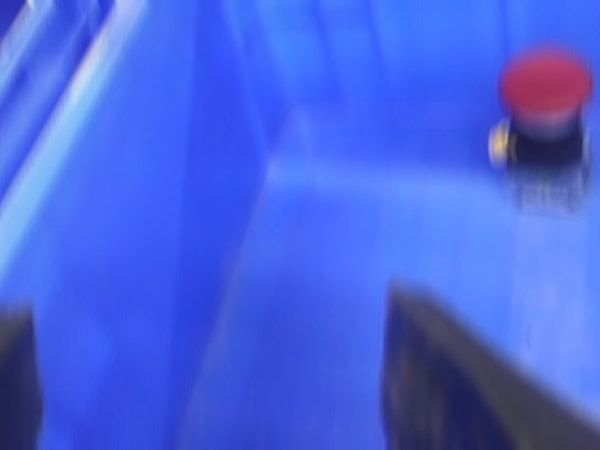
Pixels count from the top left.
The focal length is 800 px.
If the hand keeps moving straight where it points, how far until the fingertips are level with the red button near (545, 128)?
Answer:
0.219m
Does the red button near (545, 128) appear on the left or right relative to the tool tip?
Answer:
right
